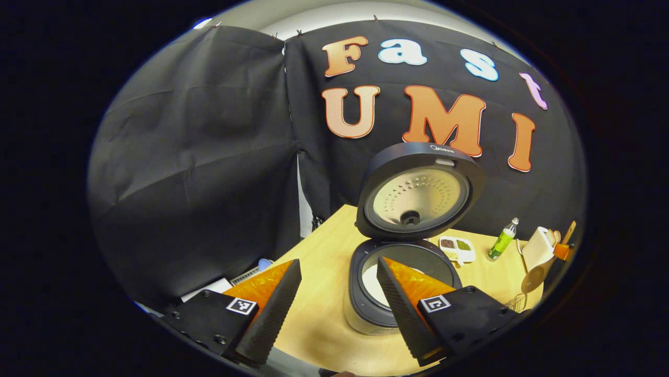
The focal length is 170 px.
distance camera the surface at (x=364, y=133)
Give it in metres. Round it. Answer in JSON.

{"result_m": 0.78}

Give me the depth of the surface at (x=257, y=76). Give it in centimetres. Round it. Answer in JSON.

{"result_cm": 64}

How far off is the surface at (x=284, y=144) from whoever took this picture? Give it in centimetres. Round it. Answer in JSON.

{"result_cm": 94}

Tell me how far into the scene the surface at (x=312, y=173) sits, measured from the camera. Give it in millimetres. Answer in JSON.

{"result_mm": 1104}

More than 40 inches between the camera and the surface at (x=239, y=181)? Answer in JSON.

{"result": false}

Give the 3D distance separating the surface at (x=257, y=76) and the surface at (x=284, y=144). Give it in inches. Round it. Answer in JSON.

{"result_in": 20}

